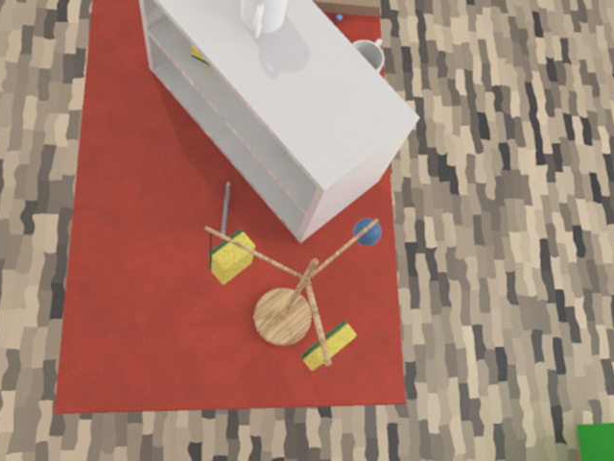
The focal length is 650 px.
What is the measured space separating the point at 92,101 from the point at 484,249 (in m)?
1.486

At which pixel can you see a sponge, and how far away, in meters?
(332, 344), 0.889 meters

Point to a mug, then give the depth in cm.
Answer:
(263, 15), 104.0 cm

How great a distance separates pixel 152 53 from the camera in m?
1.280

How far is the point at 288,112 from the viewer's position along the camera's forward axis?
1.046 metres

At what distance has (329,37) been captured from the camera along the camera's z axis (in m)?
1.101

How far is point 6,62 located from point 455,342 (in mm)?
1791

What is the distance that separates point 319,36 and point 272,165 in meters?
0.235

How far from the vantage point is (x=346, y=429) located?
2.041 metres

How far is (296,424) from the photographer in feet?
6.643

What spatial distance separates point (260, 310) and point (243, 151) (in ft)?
1.059

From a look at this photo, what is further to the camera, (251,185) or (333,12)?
(333,12)

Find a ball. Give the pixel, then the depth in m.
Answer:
(369, 233), 0.980 m

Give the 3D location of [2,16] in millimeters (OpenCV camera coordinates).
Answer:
(-1055, -740, 2307)

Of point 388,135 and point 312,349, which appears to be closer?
point 312,349

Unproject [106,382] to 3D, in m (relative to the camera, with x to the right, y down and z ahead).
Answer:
(-0.350, 0.265, 1.151)

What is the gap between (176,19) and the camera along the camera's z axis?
1069 millimetres

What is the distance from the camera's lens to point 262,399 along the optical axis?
1.179 metres

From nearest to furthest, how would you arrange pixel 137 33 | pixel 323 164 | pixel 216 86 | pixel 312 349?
pixel 312 349
pixel 323 164
pixel 216 86
pixel 137 33

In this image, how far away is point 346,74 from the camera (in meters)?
1.084
